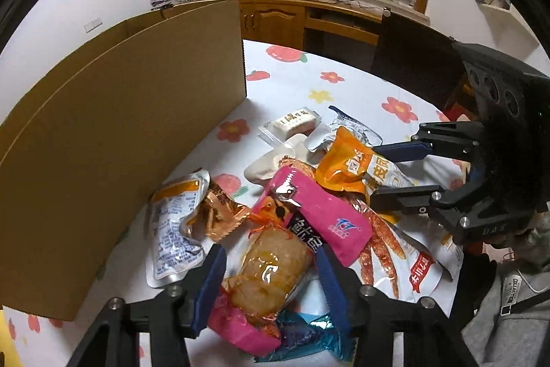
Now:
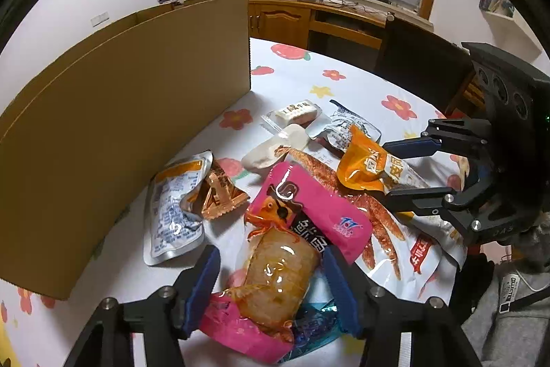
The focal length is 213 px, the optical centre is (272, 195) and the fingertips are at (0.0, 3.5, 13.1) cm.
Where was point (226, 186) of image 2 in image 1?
[227, 204]
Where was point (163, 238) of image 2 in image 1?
[164, 261]
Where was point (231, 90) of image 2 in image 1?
[226, 99]
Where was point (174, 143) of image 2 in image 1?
[171, 158]
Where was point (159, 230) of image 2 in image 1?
[161, 254]
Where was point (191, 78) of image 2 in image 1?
[183, 92]
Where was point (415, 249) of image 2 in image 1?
[415, 267]
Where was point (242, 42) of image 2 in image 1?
[235, 49]
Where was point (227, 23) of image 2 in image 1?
[219, 30]
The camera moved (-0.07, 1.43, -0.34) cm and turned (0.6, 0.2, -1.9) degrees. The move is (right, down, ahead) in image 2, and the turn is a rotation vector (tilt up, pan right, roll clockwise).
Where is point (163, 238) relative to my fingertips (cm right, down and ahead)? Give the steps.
In image 1: (164, 261)
Lens distortion: too large to triangulate
Depth: about 12.4 cm
Right of the camera: about -7.2 cm
Down from the camera: about 2.8 cm
Offset = (right, down, depth) - fingertips = (-7.2, 2.8, 12.4) - (0.0, 3.5, 13.1) = (-7.2, -0.7, -0.7) cm
If I closed now, would that point be between the fingertips? no
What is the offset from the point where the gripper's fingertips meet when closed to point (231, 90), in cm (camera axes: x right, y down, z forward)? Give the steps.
In image 1: (226, 99)
Lens distortion: too large to triangulate
Depth: about 20.6 cm
Right of the camera: about -4.5 cm
Down from the camera: about -11.3 cm
Offset = (right, down, depth) - fingertips = (-4.5, -11.3, 20.6) - (0.0, 3.5, 13.1) = (-4.5, -14.8, 7.5) cm
If I closed now, would that point be between the fingertips? no
